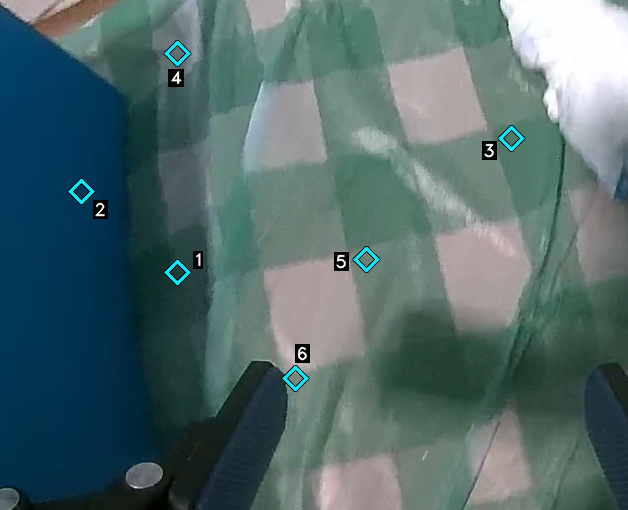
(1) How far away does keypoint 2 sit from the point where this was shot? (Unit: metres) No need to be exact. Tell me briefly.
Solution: Keypoint 2 appears at a camera distance of 0.19 meters.
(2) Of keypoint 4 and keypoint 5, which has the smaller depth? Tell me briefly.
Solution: Between keypoint 4 and keypoint 5, the lens is nearest to keypoint 5.
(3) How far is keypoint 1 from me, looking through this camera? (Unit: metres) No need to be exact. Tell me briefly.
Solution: Keypoint 1 sits 0.19 meters from the camera.
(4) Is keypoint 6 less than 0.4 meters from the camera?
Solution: Yes
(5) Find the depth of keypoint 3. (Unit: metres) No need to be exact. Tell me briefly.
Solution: From the viewpoint of this photo, keypoint 3 is 0.17 meters away.
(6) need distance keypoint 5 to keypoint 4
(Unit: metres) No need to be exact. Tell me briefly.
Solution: In the real scene, keypoint 5 and keypoint 4 are separated by 0.12 meters, point to point.
